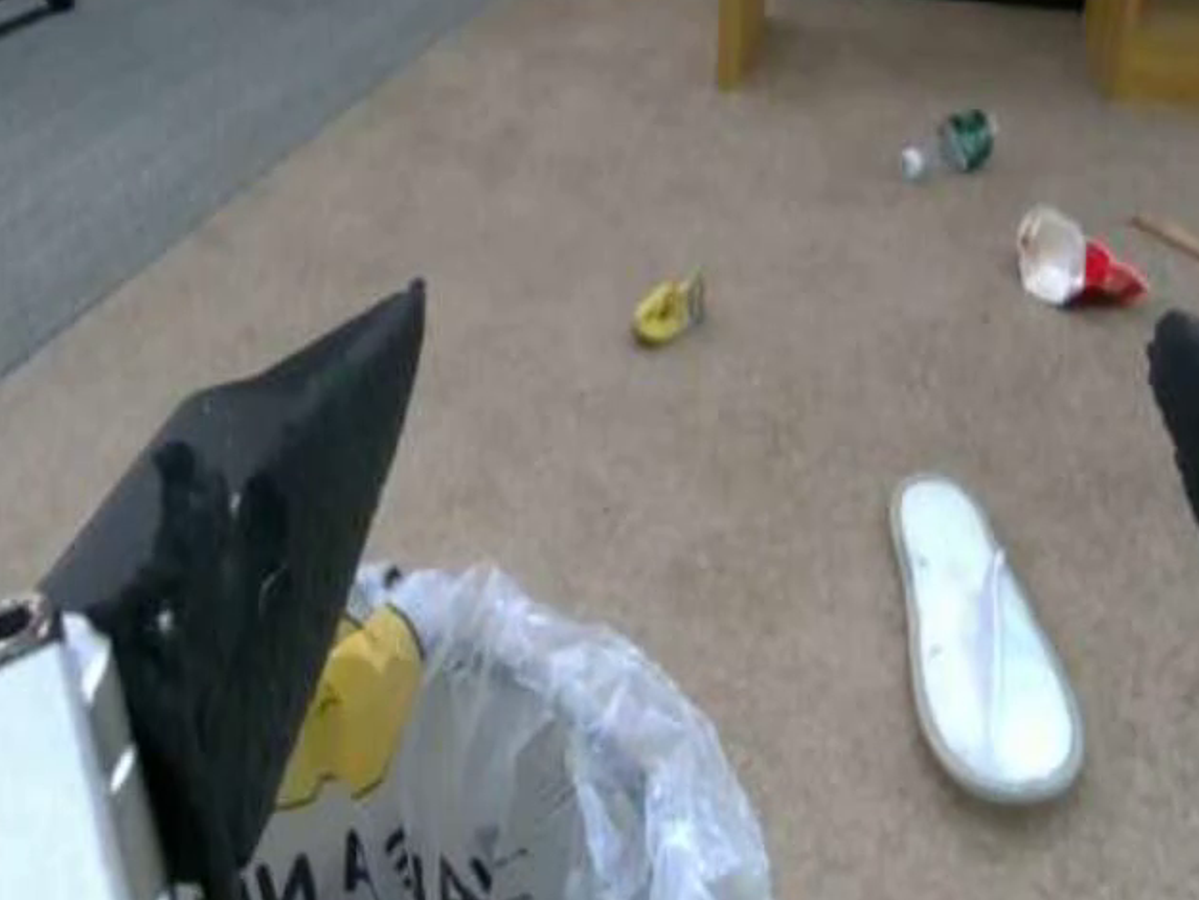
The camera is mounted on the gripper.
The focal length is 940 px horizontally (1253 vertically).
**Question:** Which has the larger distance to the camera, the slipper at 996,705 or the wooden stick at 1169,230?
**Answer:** wooden stick

